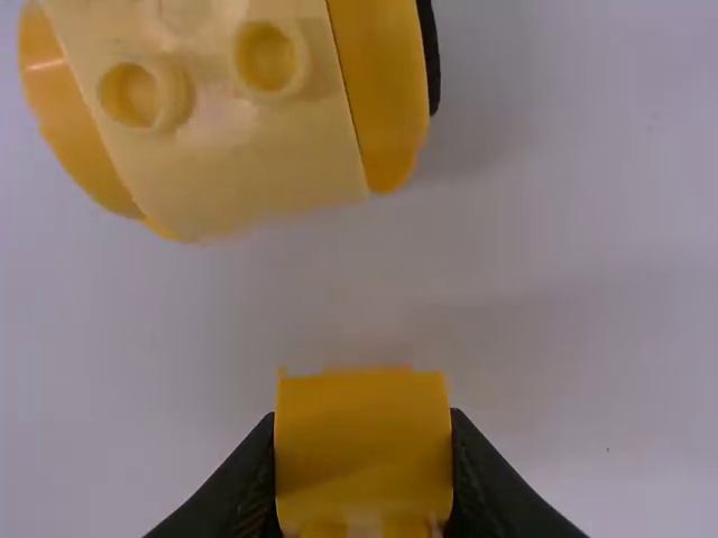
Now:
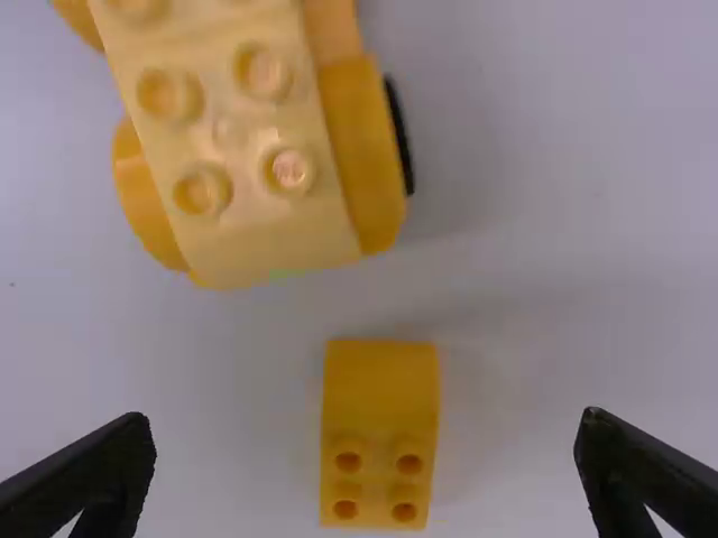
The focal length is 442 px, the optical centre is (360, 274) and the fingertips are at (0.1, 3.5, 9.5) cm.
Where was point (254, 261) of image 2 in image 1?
[229, 194]
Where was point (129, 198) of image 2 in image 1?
[48, 117]
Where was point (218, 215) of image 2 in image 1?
[173, 129]
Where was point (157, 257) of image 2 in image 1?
[99, 199]
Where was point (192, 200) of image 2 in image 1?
[133, 107]
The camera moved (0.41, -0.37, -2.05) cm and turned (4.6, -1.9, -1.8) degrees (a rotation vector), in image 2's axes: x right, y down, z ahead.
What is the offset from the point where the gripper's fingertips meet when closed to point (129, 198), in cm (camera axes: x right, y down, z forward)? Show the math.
In image 1: (48, 117)
Lens distortion: small
With the camera's turn undone = (48, 117) rotated by (-4.6, 1.9, 1.8) degrees = (81, 150)
Disparity in x = 81 - 129 = -48 px
Pixels from centre = 81 - 360 = -279 px
Depth = (focal length * move right - pixels from centre * move ahead) / disparity = (442 * 0.41 - (-279) * (-2.05)) / (-48) = (181.22 - 571.95) / (-48) = -390.73 / (-48) = 8.1 cm
Right of the camera = (x - centre x) * depth / focal length = (129 - 360) * 8.1 / 442 = -4.2 cm
Down from the camera = (y - centre y) * depth / focal length = (198 - 274) * 8.1 / 442 = -1.4 cm
From the fingertips = (right, down, depth) - fingertips = (-4.2, -1.4, 8.1) - (0.1, 3.5, 9.5) = (-4.3, -4.9, -1.4) cm
Is that point where the fingertips would close? no
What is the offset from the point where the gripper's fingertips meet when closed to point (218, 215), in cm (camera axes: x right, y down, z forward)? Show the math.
In image 1: (173, 129)
Lens distortion: small
With the camera's turn undone = (173, 129) rotated by (-4.6, 1.9, 1.8) degrees = (198, 164)
Disparity in y = 164 - 215 = -51 px
Pixels from centre = 164 - 274 = -110 px
Depth = (focal length * move down - pixels from centre * move ahead) / disparity = (442 * (-0.37) - (-110) * (-2.05)) / (-51) = (-163.54 - 225.5) / (-51) = -389.04 / (-51) = 7.6 cm
Right of the camera = (x - centre x) * depth / focal length = (218 - 360) * 7.6 / 442 = -2.4 cm
Down from the camera = (y - centre y) * depth / focal length = (215 - 274) * 7.6 / 442 = -1.0 cm
From the fingertips = (right, down, depth) - fingertips = (-2.4, -1.0, 7.6) - (0.1, 3.5, 9.5) = (-2.5, -4.5, -1.9) cm
Is that point where the fingertips would close? no
